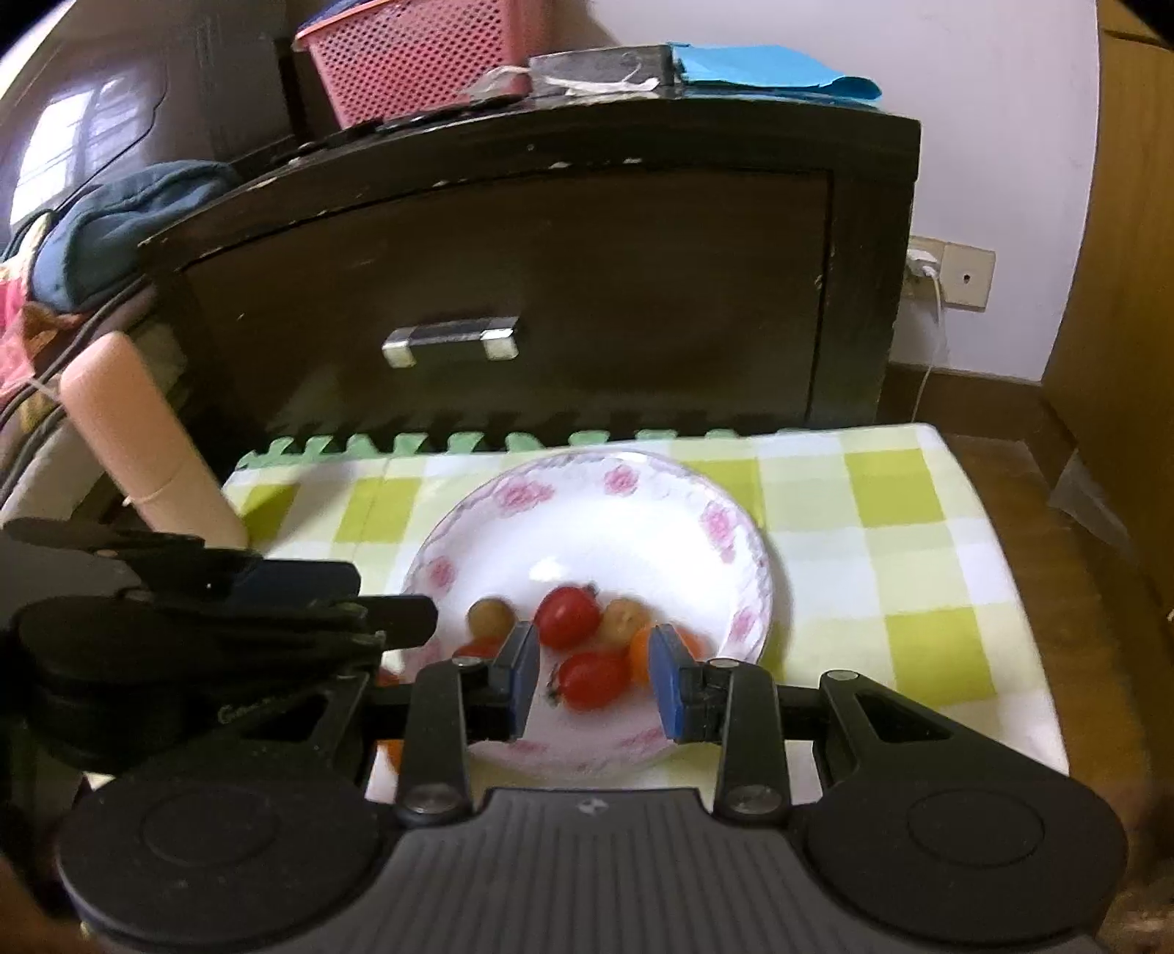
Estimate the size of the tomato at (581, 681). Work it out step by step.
Physical span ≈ 3.5 cm
Edges: (550, 681), (629, 681)
Span in pixels = 629 - 550 = 79 px
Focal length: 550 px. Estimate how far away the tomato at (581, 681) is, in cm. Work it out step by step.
Depth = focal length · physical span / span in pixels = 550 · 3.5 / 79 = 24.4 cm
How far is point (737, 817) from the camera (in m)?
0.06
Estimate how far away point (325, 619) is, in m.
0.13
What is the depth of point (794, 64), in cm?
32.7
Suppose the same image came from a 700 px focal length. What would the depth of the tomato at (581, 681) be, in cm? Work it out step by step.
Depth = focal length · physical span / span in pixels = 700 · 3.5 / 79 = 31.0 cm
